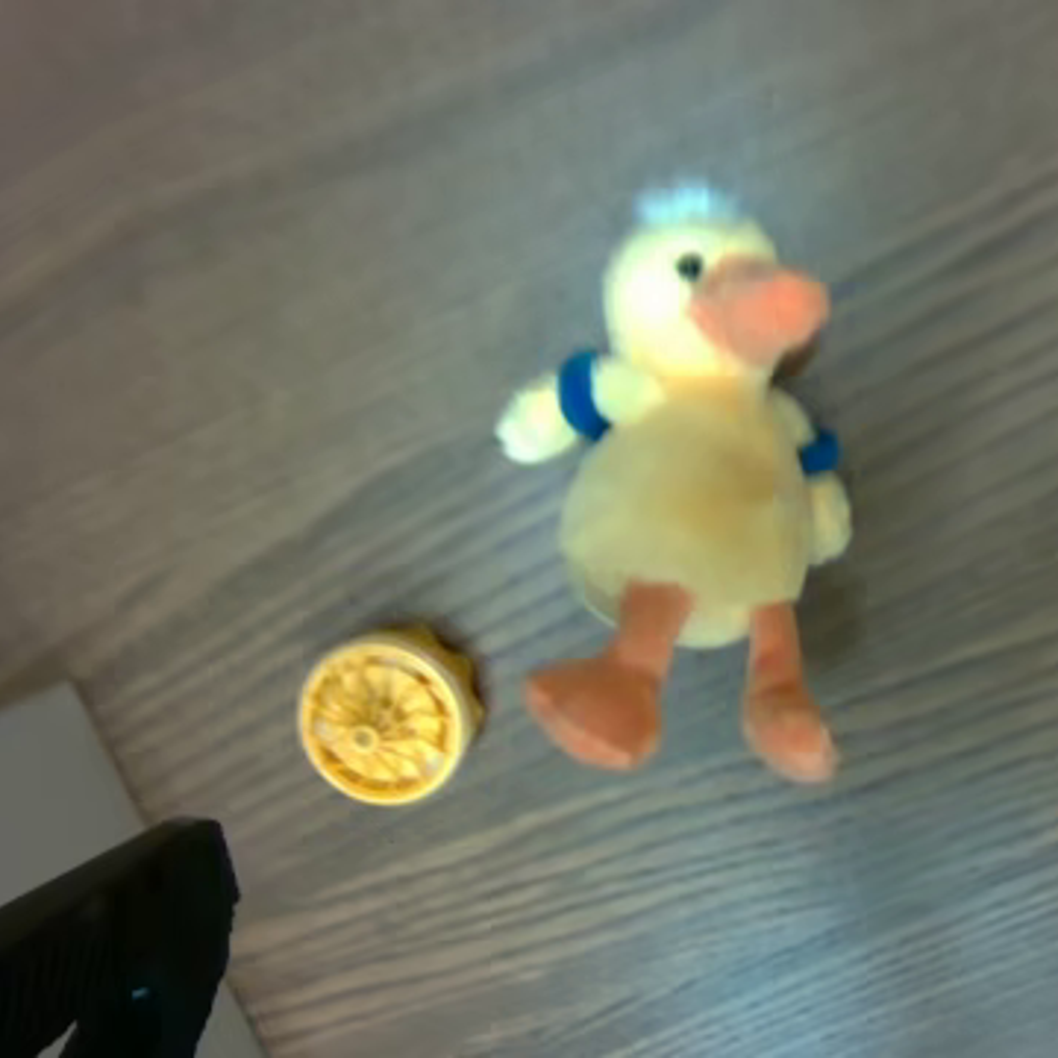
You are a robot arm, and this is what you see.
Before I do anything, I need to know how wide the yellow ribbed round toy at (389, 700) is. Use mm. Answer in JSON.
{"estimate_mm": 54}
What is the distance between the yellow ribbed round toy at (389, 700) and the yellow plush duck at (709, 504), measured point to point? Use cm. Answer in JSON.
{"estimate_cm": 12}
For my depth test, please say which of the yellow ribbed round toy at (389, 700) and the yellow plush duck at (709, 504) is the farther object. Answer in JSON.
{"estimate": "yellow ribbed round toy"}
